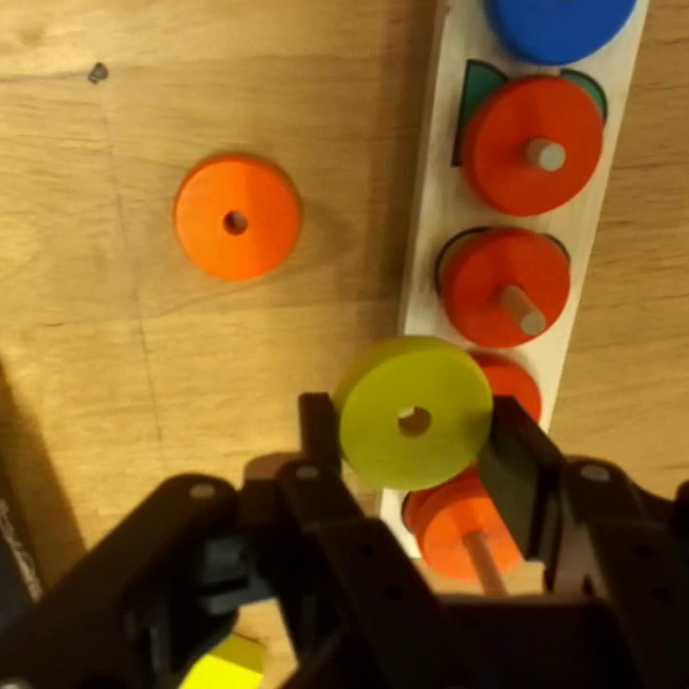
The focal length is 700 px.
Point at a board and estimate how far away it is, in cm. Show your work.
Location: (453, 211)
Opposite edges: (416, 175), (599, 215)
Size in pixels = sqrt((599 - 416)^2 + (215 - 175)^2) = 187 px
Physical size ≈ 5.5 cm
Distance from the camera = focal length * physical size / size in pixels = 700 * 5.5 / 187 = 20.6 cm
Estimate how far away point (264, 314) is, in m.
0.233
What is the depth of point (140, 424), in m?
0.249
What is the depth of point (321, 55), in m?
0.199
